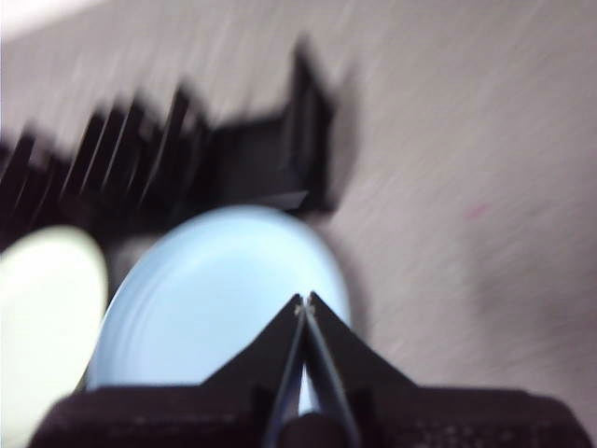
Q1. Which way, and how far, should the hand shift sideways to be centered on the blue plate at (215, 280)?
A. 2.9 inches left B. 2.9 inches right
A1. A

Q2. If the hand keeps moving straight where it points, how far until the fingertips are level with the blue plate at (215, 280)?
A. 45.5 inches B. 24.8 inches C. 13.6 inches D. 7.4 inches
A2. D

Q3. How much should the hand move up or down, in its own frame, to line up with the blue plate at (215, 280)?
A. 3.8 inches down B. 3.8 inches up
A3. A

